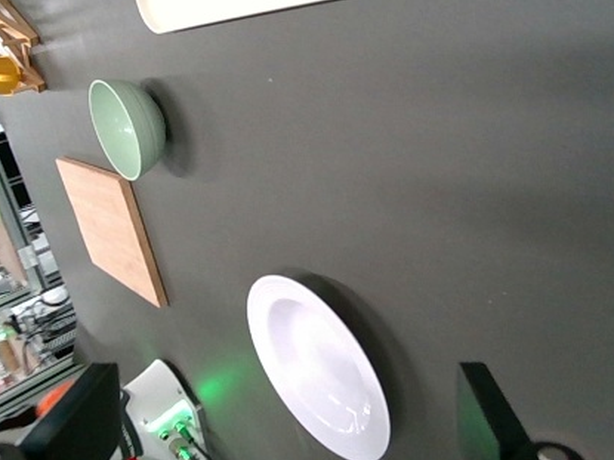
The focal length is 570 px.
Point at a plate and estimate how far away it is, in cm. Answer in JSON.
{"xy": [315, 363], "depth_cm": 65.5}
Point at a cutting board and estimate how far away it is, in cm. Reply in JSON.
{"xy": [101, 198], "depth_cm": 100.4}
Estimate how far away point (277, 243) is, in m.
0.635
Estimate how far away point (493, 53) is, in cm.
35.2
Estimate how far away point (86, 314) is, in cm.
150.4
